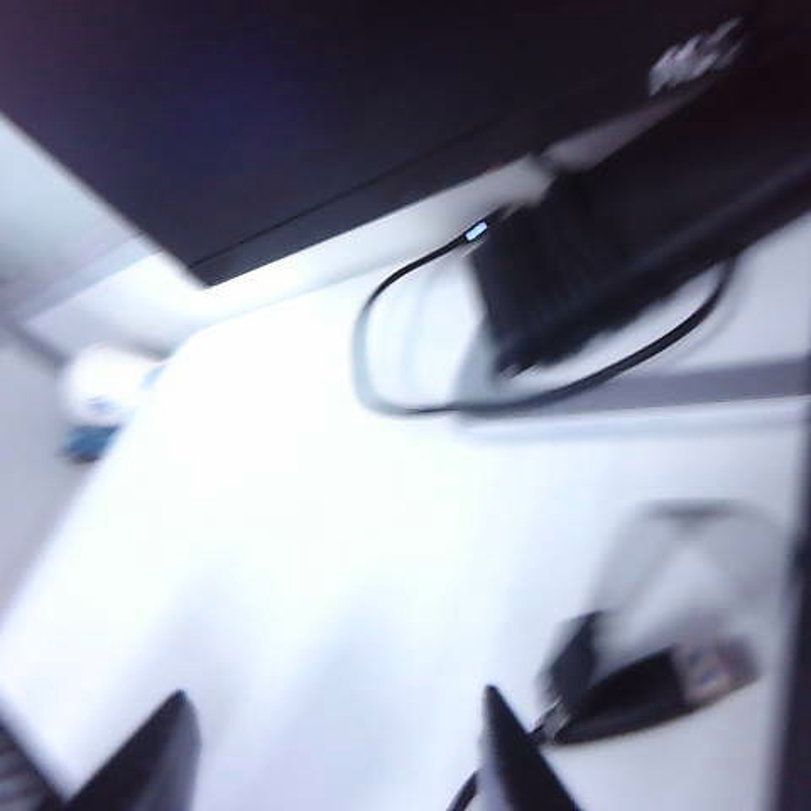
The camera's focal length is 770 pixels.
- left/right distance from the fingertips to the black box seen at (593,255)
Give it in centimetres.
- Right: 7.1 centimeters
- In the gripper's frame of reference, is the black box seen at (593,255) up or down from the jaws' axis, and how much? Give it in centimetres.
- Down: 2.1 centimeters
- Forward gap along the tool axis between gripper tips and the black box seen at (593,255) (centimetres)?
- 21.2 centimeters
